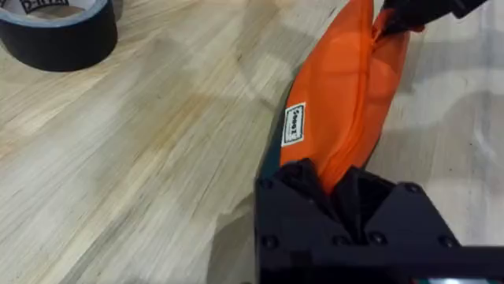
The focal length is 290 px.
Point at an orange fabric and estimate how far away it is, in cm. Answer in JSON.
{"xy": [349, 76], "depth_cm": 21.5}
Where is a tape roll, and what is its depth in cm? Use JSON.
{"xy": [64, 43], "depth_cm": 22.7}
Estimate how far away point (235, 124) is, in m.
0.27
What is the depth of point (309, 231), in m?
0.11
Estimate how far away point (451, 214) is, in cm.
28.4
